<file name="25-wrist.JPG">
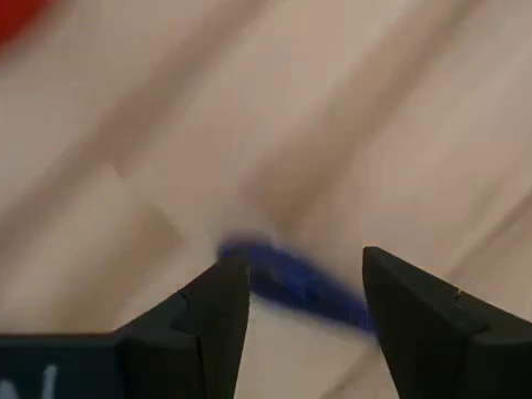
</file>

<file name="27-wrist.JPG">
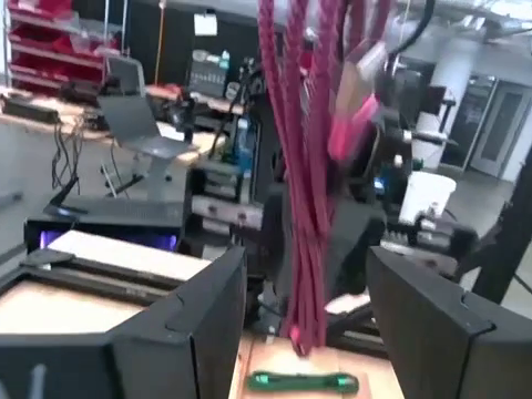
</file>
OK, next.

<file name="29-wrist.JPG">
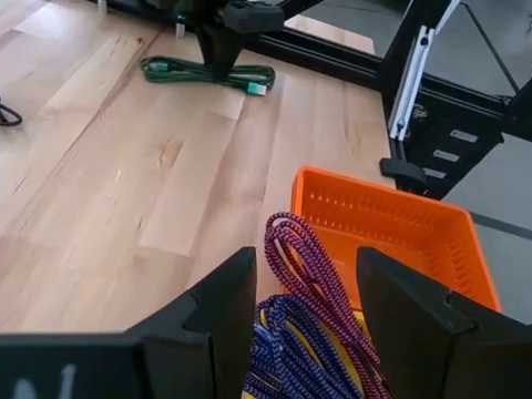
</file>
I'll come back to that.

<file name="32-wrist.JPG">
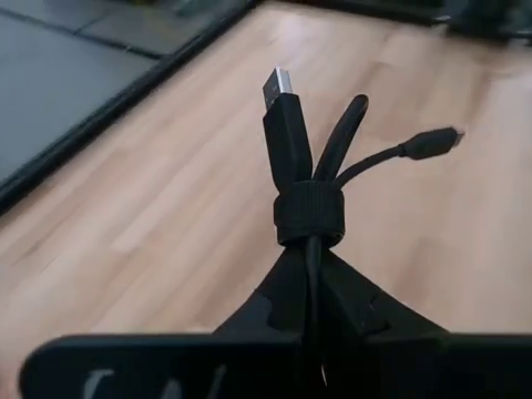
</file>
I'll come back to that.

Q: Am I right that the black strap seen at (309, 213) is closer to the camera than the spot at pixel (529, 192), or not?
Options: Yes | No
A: Yes
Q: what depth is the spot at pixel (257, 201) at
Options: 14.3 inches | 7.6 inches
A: 14.3 inches
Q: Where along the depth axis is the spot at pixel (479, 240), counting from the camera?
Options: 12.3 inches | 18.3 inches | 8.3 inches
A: 12.3 inches
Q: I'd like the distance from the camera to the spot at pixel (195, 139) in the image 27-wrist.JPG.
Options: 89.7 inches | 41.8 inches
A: 89.7 inches
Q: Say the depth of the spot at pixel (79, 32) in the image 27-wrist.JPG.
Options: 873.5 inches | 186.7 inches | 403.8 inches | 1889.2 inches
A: 186.7 inches
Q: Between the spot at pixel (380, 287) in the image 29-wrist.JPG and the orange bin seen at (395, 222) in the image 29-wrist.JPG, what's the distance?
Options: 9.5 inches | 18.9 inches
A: 9.5 inches
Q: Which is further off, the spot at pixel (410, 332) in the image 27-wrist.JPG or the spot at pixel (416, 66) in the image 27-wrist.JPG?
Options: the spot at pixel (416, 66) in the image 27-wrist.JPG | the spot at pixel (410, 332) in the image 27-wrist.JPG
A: the spot at pixel (416, 66) in the image 27-wrist.JPG
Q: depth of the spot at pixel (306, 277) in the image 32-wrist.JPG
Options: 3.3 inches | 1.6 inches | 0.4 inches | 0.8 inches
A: 3.3 inches
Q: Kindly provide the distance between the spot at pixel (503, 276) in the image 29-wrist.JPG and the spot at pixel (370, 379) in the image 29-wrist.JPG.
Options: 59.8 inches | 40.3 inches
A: 59.8 inches
